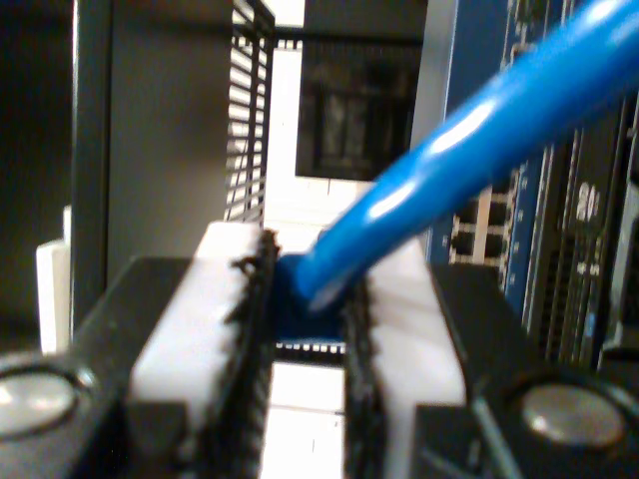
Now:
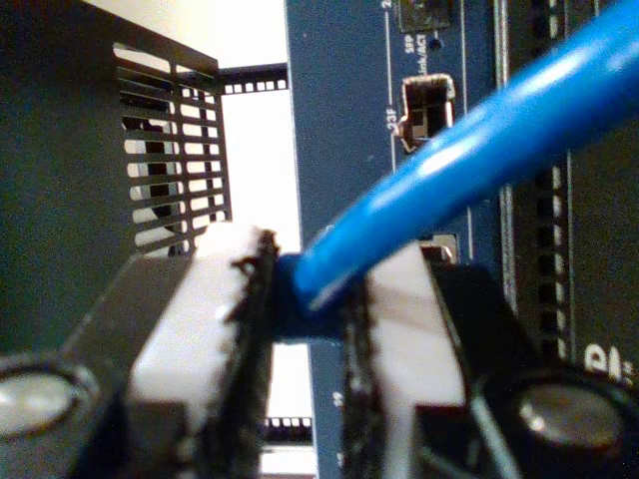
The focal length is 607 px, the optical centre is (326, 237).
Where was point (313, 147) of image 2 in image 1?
[460, 76]
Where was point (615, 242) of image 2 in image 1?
[604, 137]
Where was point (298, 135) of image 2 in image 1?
[453, 68]
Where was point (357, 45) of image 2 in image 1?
[492, 27]
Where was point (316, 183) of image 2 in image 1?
[458, 95]
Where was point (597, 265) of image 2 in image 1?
[594, 147]
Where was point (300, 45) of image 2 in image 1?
[462, 22]
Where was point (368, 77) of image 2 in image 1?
[495, 44]
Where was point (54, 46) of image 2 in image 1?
out of view
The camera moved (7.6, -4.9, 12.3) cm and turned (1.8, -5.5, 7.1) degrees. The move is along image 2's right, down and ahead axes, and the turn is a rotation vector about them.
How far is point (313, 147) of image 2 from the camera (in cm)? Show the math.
In image 1: (460, 76)
Lens distortion: small
Corrected for the turn = (460, 76) rotated by (-1.8, 5.5, -7.1) degrees = (501, 73)
Parallax in x = 501 - 313 = 188 px
Pixels from centre = 501 - 326 = 175 px
Depth = (focal length · move right - pixels from centre · move ahead) / parallax = (607 · 7.6 - 175 · 12.3) / 188 = (4613.2 - 2152.5) / 188 = 2460.7 / 188 = 13.1 cm
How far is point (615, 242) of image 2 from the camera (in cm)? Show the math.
In image 1: (604, 137)
Lens distortion: small
Corrected for the turn = (604, 137) rotated by (-1.8, 5.5, -7.1) degrees = (662, 113)
Parallax in y = 113 - 242 = -129 px
Pixels from centre = 113 - 237 = -124 px
Depth = (focal length · move down - pixels from centre · move ahead) / parallax = (607 · (-4.9) - (-124) · 12.3) / (-129) = (-2974.3 - (-1525.2)) / (-129) = -1449.1 / (-129) = 11.2 cm
